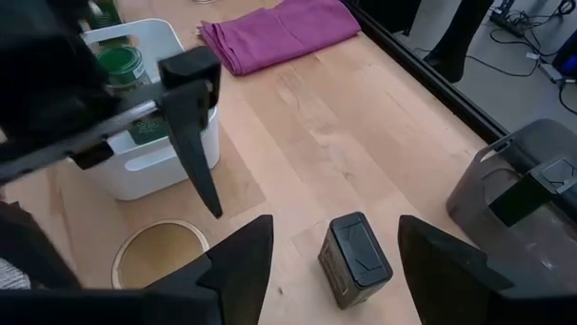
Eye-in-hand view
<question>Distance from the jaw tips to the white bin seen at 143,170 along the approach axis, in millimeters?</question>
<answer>182mm</answer>
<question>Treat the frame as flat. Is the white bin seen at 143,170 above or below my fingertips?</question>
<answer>above</answer>
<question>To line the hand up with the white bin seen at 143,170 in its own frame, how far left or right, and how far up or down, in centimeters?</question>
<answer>left by 16.7cm; down by 4.5cm</answer>
